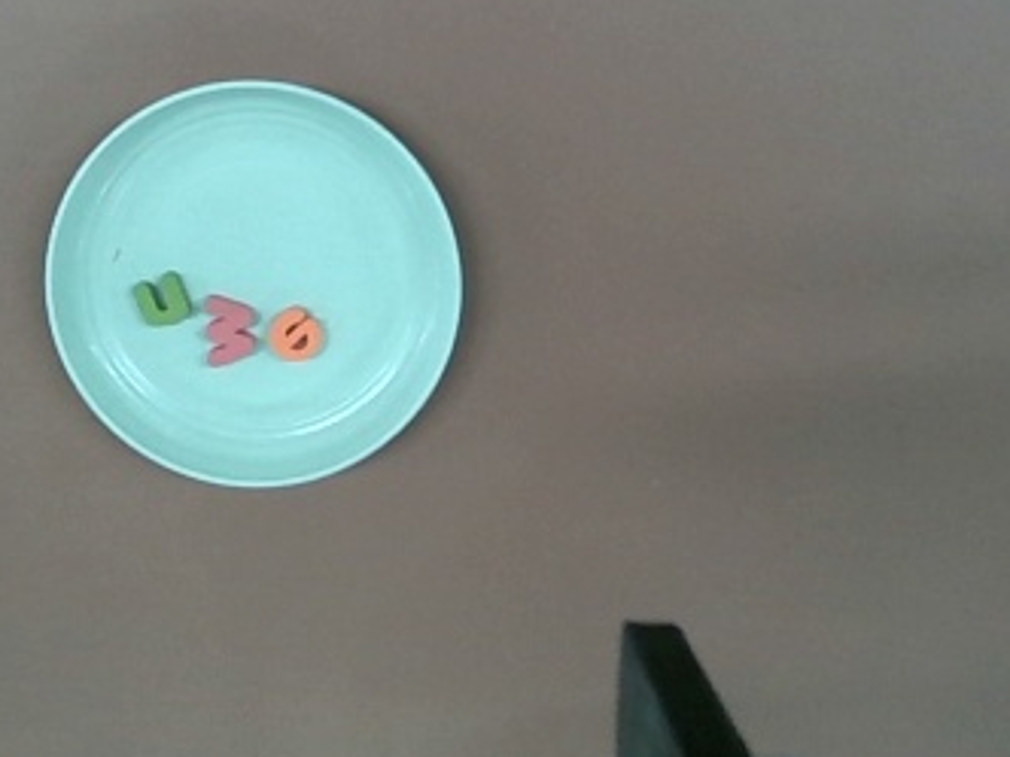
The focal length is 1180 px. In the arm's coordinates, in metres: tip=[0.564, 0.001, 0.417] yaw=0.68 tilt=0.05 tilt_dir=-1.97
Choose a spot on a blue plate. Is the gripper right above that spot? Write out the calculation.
Blue plate: pixel (266, 193)
Going straight down, the gripper lands at: (371, 225)
Offset right in the image ≈ -0.051 m
Offset up in the image ≈ 0.016 m
Image right, in the arm's axes = (cos(yaw), sin(yaw)) = (cos(0.68), sin(0.68)) = (0.778, 0.629)
Image up, in the arm's axes = (-sin(yaw), cos(yaw)) = (-0.629, 0.778)
Move = offset right · image right + offset up · image up = -0.051 · (0.778, 0.629) + 0.016 · (-0.629, 0.778) = (-0.050, -0.020) m
Target = tip + move = (0.564, 0.001) + (-0.050, -0.020) = (0.514, -0.019) m
Length of the move = √((-0.050)² + (-0.020)²) = 0.054 m
Lined up (within 0.02 m)? 0.054 ≥ 0.02, so no
